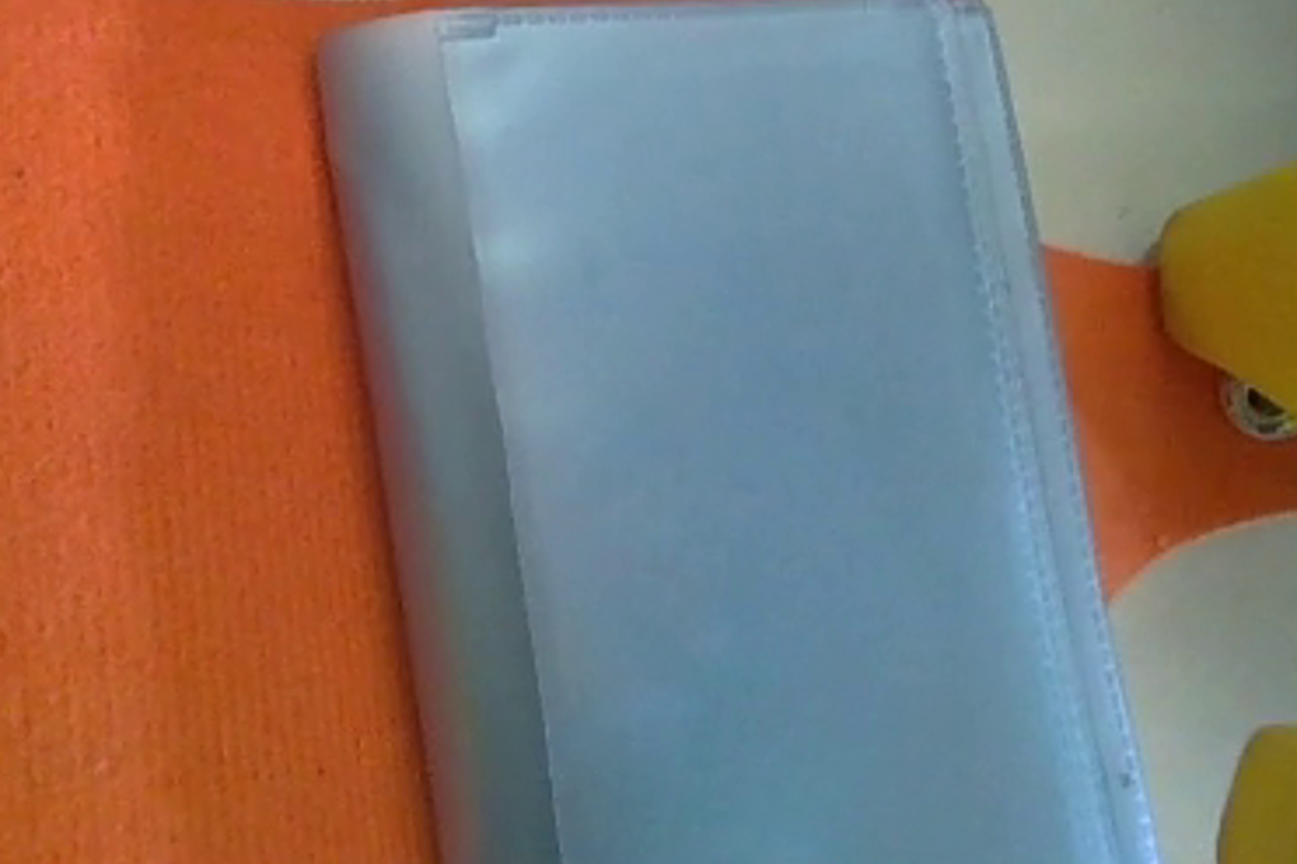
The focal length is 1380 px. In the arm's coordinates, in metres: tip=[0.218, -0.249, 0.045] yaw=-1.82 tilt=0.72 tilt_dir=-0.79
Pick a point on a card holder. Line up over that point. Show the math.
Card holder: at (791, 785)
Spot straight below the gripper: (418, 752)
Offset right in the picture ≈ 0.030 m
Offset up in the picture ≈ -0.004 m
Picture right, in the arm's axes = (cos(yaw), sin(yaw)) = (cos(-1.82), sin(-1.82)) = (-0.247, -0.969)
Picture up, in the arm's axes = (-sin(yaw), cos(yaw)) = (0.969, -0.247)
Move = offset right × picture right + offset up × picture up = 0.030 × (-0.247, -0.969) + (-0.004) × (0.969, -0.247) = (-0.011, -0.028) m
Goal = tip + move = (0.218, -0.249) + (-0.011, -0.028) = (0.207, -0.277) m
Length of the move = √((-0.011)² + (-0.028)²) = 0.030 m
Lined up before moving (within 0.02 m)? 0.030 ≥ 0.02, so no
